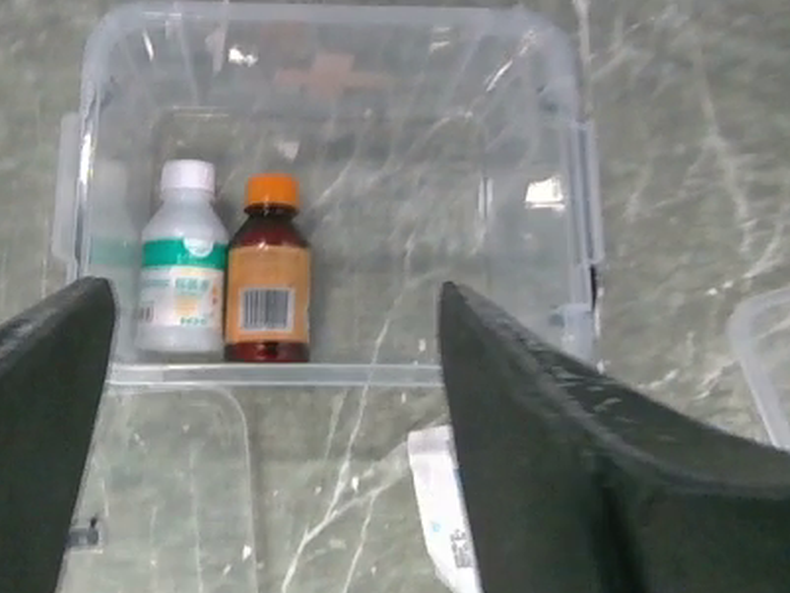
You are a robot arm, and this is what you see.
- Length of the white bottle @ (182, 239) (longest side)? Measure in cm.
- Approximately 10.0 cm
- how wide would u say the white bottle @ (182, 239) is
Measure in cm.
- Approximately 4.2 cm
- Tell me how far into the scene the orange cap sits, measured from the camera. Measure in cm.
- Approximately 41.0 cm
